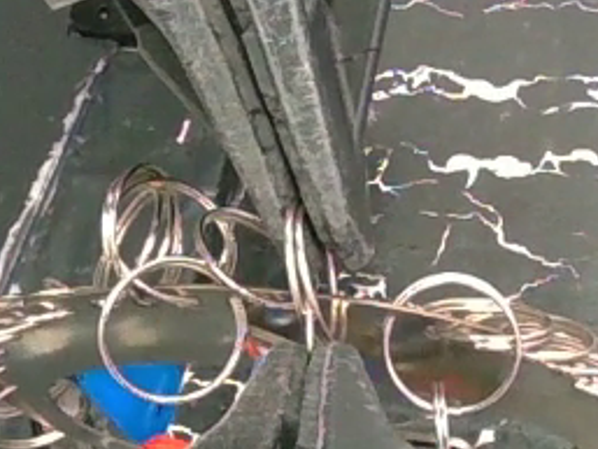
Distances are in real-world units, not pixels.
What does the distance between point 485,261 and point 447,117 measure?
6.0cm

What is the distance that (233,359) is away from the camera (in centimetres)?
17.4

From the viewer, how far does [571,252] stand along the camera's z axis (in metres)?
0.324

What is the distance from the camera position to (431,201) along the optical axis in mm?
343

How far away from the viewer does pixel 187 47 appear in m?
0.151

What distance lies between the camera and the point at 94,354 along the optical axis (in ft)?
0.612

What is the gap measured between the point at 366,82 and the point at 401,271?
0.157 meters

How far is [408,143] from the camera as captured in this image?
35.7cm

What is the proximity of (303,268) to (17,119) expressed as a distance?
26.4 centimetres

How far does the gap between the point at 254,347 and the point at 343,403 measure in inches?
2.44

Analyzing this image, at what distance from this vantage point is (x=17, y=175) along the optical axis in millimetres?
376

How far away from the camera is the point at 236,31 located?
15.2cm

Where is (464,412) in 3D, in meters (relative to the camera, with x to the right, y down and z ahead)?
(0.029, 0.033, 0.176)

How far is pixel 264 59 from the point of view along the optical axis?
0.488ft

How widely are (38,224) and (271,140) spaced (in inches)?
9.00

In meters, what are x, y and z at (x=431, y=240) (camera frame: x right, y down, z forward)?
(0.045, 0.006, 0.335)

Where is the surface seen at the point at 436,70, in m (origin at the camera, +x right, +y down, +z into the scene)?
(0.051, -0.057, 0.371)
